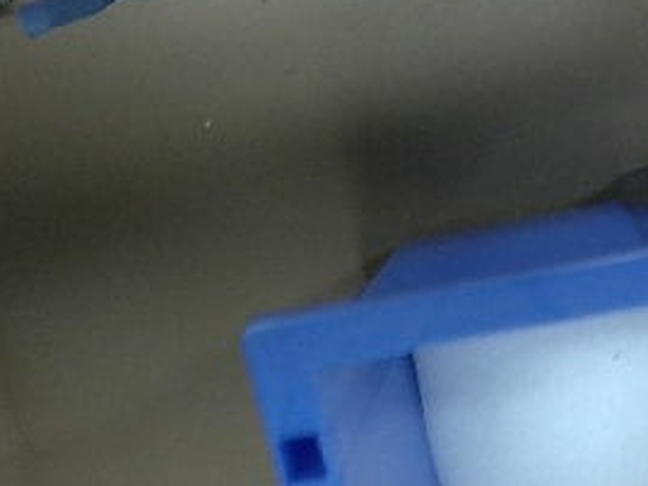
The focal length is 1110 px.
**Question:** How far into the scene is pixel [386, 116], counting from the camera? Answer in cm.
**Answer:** 34.3 cm.

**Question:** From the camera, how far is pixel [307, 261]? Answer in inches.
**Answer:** 14.0 in.

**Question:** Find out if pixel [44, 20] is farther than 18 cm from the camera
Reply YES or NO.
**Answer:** YES.

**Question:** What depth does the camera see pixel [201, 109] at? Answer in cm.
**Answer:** 35.3 cm.

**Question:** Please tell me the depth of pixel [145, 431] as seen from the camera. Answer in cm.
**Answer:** 37.1 cm.

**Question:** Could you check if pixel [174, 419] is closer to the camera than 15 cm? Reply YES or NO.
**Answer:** NO.

